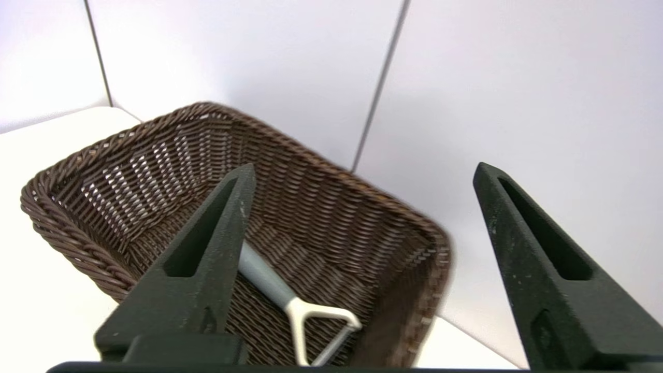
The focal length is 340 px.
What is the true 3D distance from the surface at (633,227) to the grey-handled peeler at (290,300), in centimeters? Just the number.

25.4

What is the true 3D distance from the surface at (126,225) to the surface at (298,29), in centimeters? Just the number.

23.4

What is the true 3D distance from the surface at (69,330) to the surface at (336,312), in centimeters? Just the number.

21.6

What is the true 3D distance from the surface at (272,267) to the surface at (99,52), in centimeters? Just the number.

38.5

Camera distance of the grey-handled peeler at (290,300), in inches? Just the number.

11.4

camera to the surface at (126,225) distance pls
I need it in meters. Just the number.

0.310

